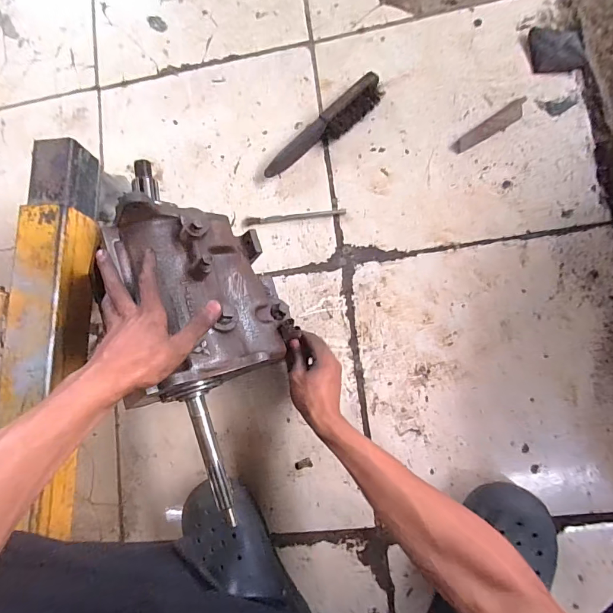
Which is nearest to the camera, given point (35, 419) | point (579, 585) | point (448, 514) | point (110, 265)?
point (35, 419)

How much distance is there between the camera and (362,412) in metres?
0.58

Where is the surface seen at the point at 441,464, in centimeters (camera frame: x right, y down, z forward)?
(19.4, 23.1, 55.2)

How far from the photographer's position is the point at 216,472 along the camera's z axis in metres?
0.46

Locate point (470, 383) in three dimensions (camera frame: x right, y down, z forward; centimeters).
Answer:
(23.9, 11.5, 57.0)

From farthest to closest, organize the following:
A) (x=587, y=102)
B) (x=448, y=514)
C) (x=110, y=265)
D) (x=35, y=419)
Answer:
(x=587, y=102) → (x=110, y=265) → (x=448, y=514) → (x=35, y=419)

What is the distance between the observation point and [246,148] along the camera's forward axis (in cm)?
68.3

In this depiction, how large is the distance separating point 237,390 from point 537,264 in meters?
0.49

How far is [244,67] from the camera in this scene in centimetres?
71.1

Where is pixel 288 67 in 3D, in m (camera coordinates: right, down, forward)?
(-0.033, -0.412, 0.705)

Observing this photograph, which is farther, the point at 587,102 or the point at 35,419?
the point at 587,102

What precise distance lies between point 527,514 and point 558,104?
1.965ft

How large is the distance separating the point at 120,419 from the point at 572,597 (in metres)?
0.71

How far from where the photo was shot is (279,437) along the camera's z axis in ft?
1.92

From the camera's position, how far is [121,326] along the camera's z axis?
372 millimetres

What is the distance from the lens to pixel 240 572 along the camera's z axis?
0.48m

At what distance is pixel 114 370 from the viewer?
1.067 feet

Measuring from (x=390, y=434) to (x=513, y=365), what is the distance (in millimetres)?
202

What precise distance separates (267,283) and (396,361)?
0.23 metres

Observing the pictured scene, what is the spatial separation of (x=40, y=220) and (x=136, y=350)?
29.6 cm

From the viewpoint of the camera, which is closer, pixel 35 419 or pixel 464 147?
pixel 35 419

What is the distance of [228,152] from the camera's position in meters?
0.68

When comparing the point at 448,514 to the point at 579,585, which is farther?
the point at 579,585
